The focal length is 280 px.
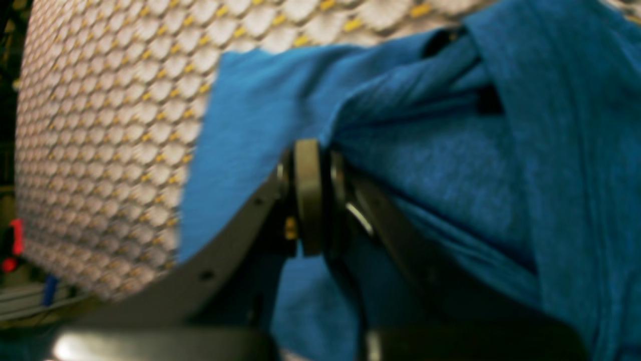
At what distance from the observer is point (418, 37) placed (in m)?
0.13

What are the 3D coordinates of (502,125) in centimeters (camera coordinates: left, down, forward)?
(-7.2, -2.2, 10.9)

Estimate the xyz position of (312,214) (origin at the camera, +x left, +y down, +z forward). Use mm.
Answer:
(3, 12, 95)

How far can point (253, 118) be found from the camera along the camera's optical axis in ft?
0.61

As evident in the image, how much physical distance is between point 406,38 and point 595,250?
11.8 centimetres

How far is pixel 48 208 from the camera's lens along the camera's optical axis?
1.227 feet

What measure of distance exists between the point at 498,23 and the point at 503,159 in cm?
5.2

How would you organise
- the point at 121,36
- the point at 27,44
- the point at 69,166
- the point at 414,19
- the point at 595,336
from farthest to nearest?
the point at 27,44, the point at 69,166, the point at 121,36, the point at 414,19, the point at 595,336

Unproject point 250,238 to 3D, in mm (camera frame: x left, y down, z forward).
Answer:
(18, 15, 70)

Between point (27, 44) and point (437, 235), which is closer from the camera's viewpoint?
point (437, 235)

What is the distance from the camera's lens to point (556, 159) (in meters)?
0.10

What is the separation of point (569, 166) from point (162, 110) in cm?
28.9

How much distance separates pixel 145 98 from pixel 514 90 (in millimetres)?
296

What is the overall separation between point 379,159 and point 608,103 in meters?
0.08

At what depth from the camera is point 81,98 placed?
32.4cm

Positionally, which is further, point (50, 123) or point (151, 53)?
point (50, 123)

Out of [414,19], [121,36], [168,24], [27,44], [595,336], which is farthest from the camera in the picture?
[27,44]

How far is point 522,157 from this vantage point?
0.328 feet

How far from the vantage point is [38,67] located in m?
0.38

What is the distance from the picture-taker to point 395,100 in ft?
0.38

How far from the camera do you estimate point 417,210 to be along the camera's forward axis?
11.8 cm

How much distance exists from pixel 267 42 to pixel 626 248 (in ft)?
0.69

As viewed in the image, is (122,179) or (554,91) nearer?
(554,91)
